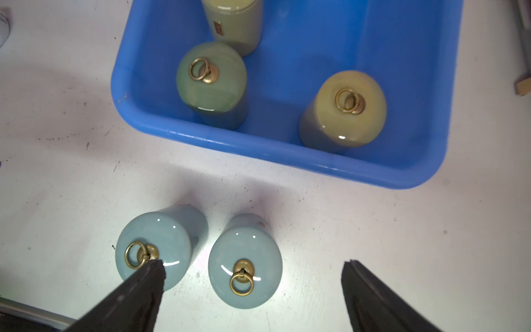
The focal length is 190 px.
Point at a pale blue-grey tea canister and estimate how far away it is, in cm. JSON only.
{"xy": [246, 258], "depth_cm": 18.9}
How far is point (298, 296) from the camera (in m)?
0.277
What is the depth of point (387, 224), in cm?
28.4
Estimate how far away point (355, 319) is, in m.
0.088
